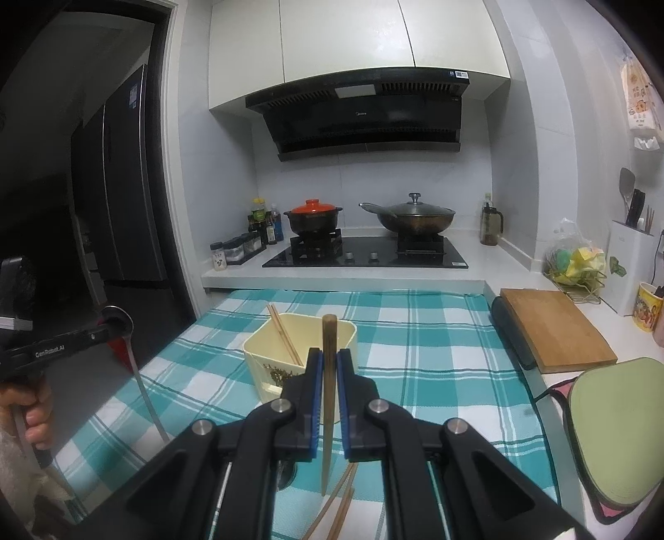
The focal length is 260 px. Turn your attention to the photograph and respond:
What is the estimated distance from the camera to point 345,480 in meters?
0.272

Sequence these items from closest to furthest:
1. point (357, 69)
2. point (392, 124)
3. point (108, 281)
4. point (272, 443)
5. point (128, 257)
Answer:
point (272, 443) < point (357, 69) < point (392, 124) < point (128, 257) < point (108, 281)

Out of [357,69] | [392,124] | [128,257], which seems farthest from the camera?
[128,257]

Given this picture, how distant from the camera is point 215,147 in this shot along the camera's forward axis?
0.955 meters

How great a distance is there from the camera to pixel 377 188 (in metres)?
1.196

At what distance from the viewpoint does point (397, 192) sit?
1179mm

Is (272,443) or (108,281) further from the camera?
(108,281)

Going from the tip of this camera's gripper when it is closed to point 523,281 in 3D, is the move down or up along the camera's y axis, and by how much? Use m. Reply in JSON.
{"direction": "up", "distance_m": 0.055}

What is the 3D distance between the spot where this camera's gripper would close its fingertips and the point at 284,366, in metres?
0.231

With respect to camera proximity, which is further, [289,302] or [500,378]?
[289,302]

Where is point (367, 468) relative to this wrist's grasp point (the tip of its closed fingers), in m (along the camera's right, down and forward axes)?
(0.054, 0.215, 0.157)

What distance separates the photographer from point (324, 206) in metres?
1.026

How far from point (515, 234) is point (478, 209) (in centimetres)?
32.1

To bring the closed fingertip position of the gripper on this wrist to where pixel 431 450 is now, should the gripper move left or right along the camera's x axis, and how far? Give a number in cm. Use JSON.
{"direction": "right", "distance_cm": 3.0}

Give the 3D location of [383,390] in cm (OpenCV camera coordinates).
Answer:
(10.0, 18.5, 42.4)

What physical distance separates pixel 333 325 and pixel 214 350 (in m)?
0.562

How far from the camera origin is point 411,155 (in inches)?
42.49

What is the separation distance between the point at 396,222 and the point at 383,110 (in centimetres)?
51.9

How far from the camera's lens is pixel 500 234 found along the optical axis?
0.963m

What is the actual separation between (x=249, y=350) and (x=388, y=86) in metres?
1.007

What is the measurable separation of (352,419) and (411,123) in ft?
3.834

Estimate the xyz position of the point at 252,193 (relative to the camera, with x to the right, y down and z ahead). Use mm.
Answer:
(-411, -518, 1300)

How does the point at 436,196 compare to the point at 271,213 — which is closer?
the point at 436,196

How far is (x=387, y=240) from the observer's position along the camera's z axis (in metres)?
1.157

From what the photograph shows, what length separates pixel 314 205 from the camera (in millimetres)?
1021

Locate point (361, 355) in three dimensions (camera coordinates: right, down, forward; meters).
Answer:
(0.072, 0.144, 0.525)

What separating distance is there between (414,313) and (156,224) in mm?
985
